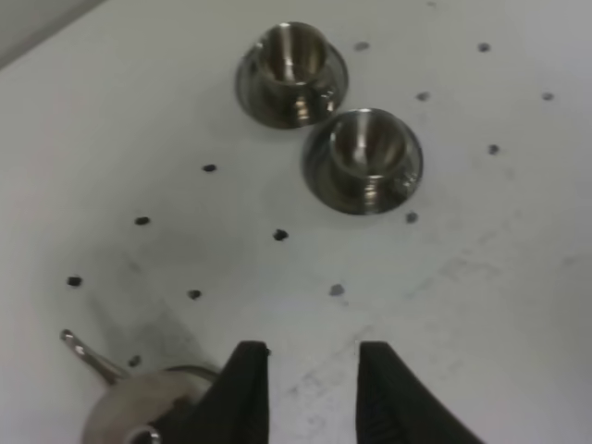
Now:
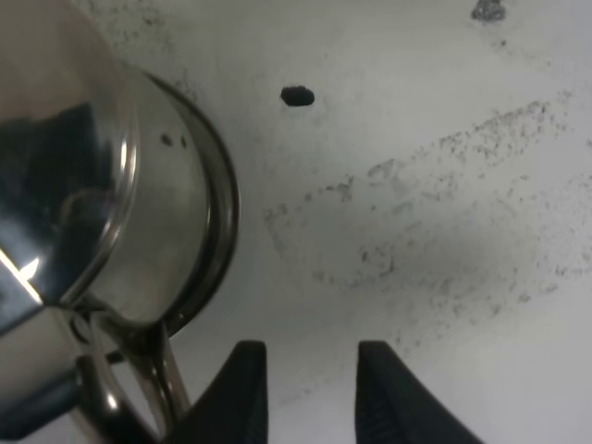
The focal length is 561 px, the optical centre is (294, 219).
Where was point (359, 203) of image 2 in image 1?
[303, 397]
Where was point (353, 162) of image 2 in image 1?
[296, 377]
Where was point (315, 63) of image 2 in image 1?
[267, 335]
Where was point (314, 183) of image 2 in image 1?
[281, 392]
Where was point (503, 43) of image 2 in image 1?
[347, 303]
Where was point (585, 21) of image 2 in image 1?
[381, 284]
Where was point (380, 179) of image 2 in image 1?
[310, 382]
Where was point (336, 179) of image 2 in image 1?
[290, 388]
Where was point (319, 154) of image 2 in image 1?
[279, 378]
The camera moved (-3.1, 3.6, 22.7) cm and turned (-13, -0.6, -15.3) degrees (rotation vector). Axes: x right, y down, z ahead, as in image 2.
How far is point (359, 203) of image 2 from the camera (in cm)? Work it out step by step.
Match in image 1: (303, 397)
Lens distortion: small
With the camera's turn undone = (303, 397) rotated by (13, 0.6, 15.3) degrees = (280, 263)
Parallax in x = 280 − 359 = -79 px
Pixels from centre = 280 − 294 = -14 px
Depth = (focal length × move right − pixels from centre × move ahead) / parallax = (561 × (-3.1) − (-14) × 22.7) / (-79) = (-1739.1 − (-317.8)) / (-79) = -1421.3 / (-79) = 18.0 cm
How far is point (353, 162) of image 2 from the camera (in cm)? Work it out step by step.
Match in image 1: (296, 377)
Lens distortion: small
With the camera's turn undone = (296, 377) rotated by (13, 0.6, 15.3) degrees = (278, 243)
Parallax in y = 243 − 162 = 81 px
Pixels from centre = 243 − 219 = 24 px
Depth = (focal length × move down − pixels from centre × move ahead) / parallax = (561 × 3.6 − 24 × 22.7) / 81 = (2019.6 − 544.8) / 81 = 1474.8 / 81 = 18.2 cm
